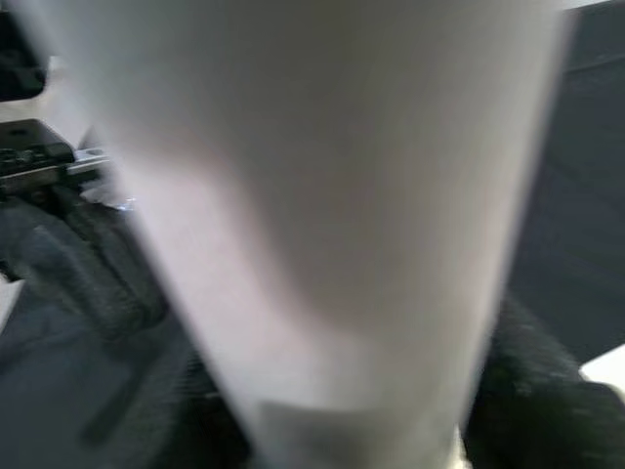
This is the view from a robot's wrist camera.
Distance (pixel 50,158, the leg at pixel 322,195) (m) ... 0.174
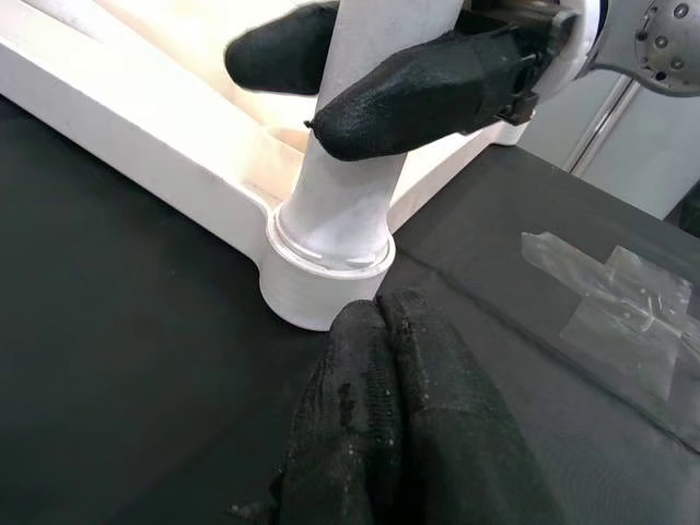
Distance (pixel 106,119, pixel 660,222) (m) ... 0.547
